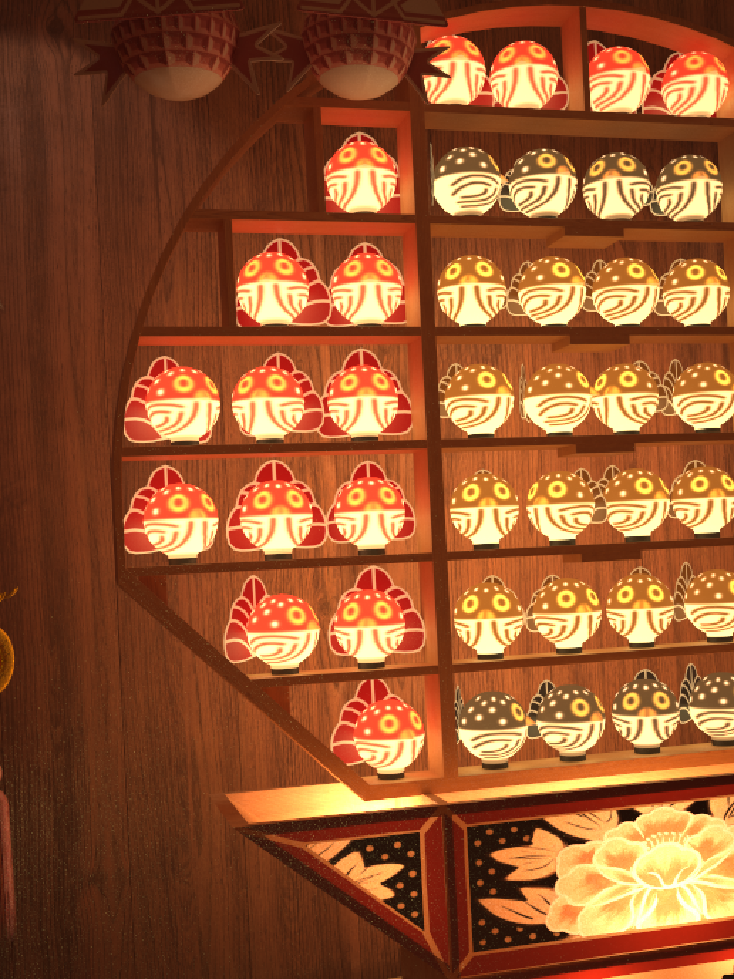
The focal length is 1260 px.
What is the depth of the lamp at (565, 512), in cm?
258.2
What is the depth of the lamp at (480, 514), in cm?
253.1
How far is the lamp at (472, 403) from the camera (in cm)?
253.1
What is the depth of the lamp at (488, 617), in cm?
253.0
